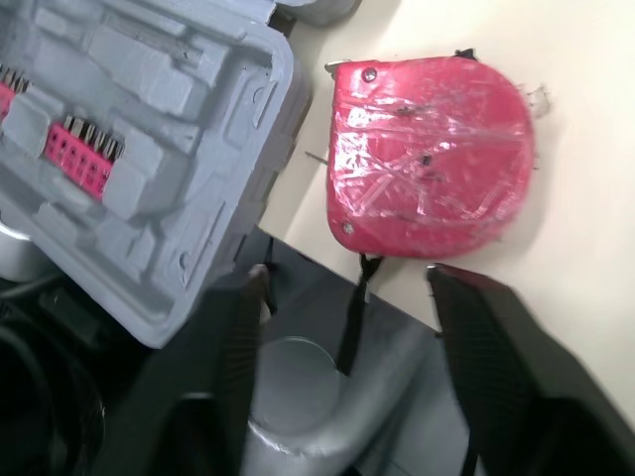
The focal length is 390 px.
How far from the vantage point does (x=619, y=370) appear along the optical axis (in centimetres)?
10.5

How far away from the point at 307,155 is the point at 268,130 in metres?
0.023

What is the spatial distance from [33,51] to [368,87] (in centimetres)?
19.0

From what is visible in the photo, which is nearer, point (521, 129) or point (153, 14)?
point (521, 129)

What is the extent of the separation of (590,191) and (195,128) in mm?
135

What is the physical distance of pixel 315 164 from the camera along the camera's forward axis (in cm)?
14.0

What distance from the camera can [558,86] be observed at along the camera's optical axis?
11.1cm

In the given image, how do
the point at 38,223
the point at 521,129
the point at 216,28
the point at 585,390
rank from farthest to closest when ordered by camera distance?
1. the point at 38,223
2. the point at 216,28
3. the point at 521,129
4. the point at 585,390

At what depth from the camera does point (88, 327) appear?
0.210 m

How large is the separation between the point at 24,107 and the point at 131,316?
0.383 ft

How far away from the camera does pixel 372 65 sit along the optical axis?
4.49 inches

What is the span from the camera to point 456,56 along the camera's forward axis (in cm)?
11.3

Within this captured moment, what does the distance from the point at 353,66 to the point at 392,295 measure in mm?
73

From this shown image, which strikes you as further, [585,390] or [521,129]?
[521,129]

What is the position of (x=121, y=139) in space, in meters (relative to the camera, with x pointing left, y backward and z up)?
(0.084, -0.164, 0.043)

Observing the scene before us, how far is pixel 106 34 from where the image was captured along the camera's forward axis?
0.157 meters

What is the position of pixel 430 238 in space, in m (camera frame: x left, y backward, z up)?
(-0.031, -0.108, 0.001)

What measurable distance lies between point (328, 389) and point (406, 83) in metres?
0.164

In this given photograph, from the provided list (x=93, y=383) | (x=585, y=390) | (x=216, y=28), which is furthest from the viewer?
(x=93, y=383)

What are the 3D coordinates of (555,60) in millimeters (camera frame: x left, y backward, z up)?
(-68, -111, 52)

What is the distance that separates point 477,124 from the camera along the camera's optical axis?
10.2cm

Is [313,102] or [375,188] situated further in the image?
[313,102]

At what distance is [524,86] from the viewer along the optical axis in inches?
4.50
